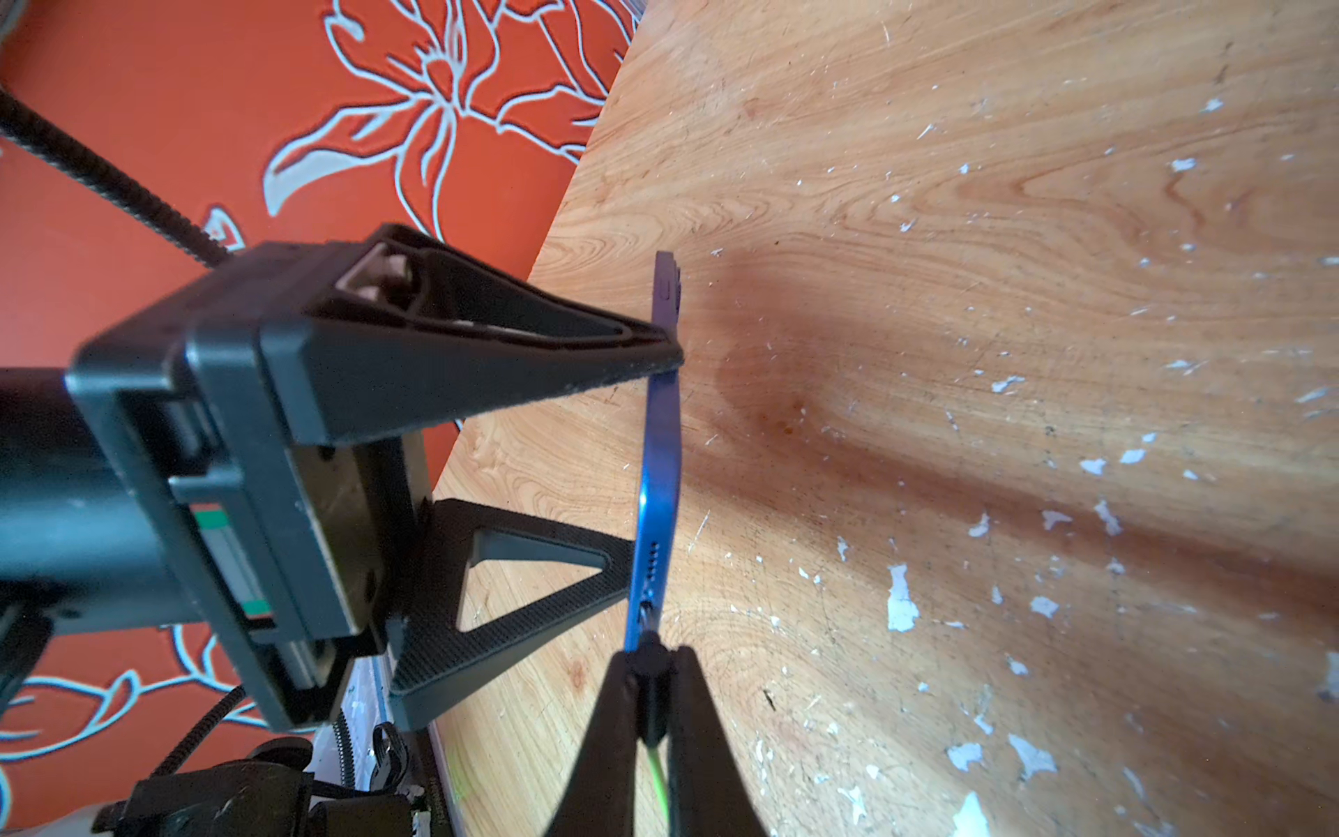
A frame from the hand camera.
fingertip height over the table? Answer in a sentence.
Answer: The drop is 94 millimeters.
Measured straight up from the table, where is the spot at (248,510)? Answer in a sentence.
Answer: It's 166 millimeters up.
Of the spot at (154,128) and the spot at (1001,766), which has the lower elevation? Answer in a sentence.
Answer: It's the spot at (1001,766).
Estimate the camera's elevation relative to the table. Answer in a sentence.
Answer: The camera is at 169 millimeters.
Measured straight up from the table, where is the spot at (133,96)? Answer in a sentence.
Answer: It's 340 millimeters up.
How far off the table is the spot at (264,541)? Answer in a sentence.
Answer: Its height is 162 millimeters.
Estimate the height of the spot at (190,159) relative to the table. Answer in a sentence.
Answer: It's 296 millimeters up.
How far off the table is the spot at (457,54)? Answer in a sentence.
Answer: It's 154 millimeters up.
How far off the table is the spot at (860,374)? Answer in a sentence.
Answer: Its height is 0 millimeters.
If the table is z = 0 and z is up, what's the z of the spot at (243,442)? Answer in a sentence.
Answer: Its height is 171 millimeters.
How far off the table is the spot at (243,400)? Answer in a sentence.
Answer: Its height is 173 millimeters.
